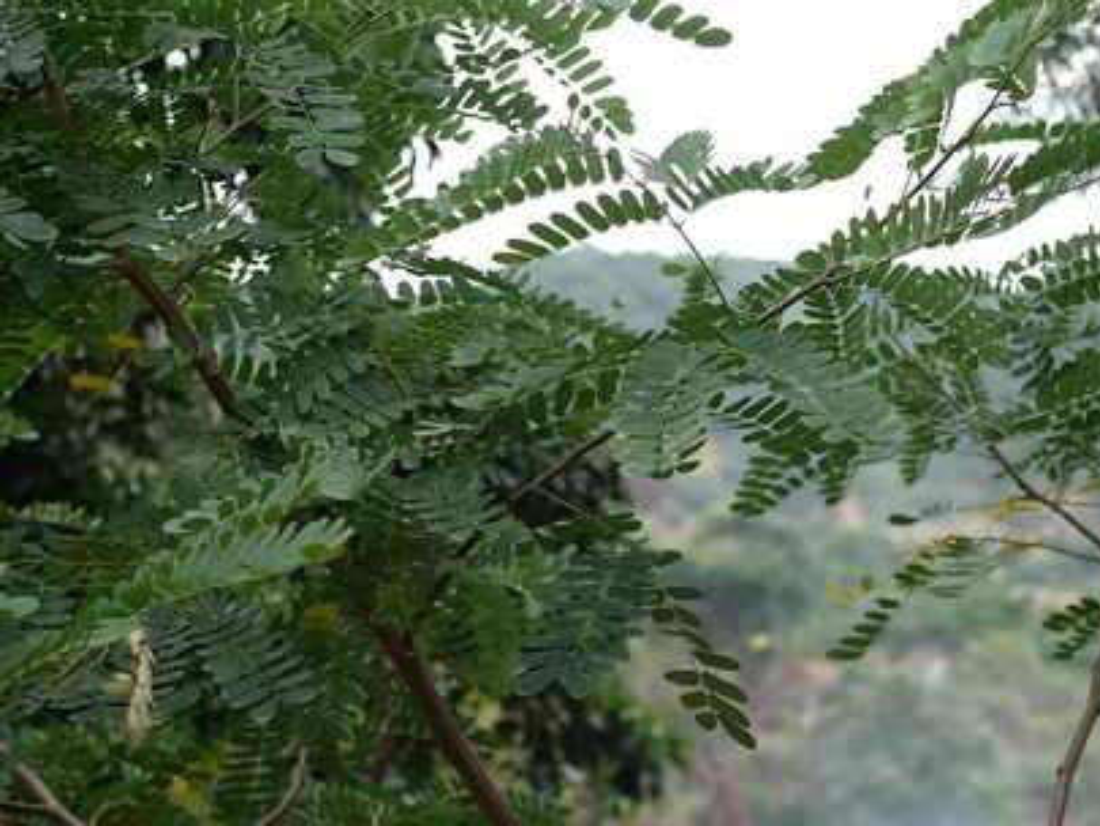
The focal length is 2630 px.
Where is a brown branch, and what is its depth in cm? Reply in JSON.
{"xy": [180, 335], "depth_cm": 176.5}
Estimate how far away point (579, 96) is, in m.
1.805
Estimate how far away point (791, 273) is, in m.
1.707
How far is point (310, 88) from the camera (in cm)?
169.6
